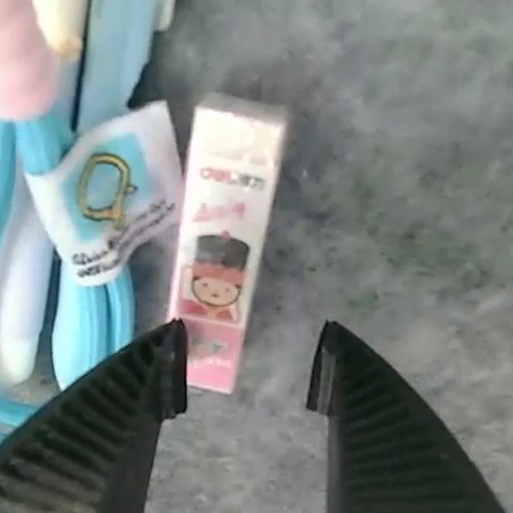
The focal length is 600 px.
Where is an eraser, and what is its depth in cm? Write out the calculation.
Pixel: (239, 136)
Endpoints: (178, 235), (261, 251)
Apparent size = sqrt((261 - 178)^2 + (251 - 235)^2) = 85 px
True size: about 1.7 cm
Depth = focal length * true size / apparent size = 600 * 1.7 / 85 = 12.0 cm
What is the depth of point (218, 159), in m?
0.12
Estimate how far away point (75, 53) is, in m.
0.11
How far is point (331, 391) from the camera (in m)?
0.12
